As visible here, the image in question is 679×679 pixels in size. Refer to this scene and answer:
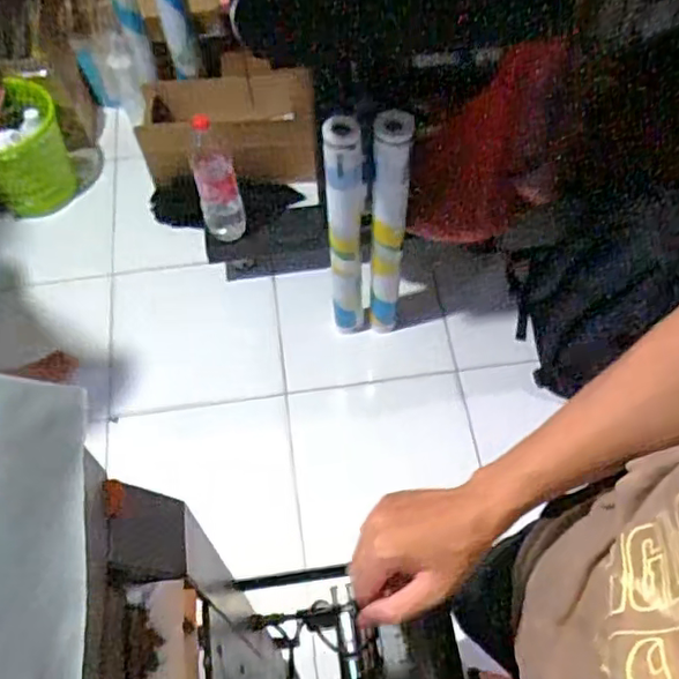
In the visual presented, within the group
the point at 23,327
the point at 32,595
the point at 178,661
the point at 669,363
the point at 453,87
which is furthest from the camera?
the point at 23,327

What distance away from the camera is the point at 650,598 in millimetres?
382

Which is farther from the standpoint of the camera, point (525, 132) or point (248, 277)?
point (248, 277)

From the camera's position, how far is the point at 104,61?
1.733m

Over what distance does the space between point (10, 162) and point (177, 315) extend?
1.641 ft

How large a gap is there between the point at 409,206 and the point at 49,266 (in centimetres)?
89.5

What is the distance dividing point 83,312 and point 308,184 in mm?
646

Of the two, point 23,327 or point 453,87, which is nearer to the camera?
point 453,87

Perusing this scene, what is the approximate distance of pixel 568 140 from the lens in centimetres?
120.1

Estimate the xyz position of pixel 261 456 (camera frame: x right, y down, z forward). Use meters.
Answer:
(-0.179, 0.273, 1.554)

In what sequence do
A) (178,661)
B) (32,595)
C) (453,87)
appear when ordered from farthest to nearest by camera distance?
1. (453,87)
2. (178,661)
3. (32,595)

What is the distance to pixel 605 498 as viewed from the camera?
49.0 centimetres

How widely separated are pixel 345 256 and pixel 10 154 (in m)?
0.818

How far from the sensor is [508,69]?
3.445 ft

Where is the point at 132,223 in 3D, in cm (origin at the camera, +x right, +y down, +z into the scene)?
(-52.0, -28.9, 173.8)

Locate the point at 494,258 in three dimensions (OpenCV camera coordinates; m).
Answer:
(0.366, -0.189, 1.578)

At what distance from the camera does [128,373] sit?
157.2 cm

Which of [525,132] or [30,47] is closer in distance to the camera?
[525,132]

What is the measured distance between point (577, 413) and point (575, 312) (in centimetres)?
102.7

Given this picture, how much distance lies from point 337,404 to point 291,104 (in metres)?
0.788

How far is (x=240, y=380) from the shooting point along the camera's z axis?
1537mm

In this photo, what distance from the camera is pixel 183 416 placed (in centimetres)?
147.6

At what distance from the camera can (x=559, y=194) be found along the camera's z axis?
4.218 feet
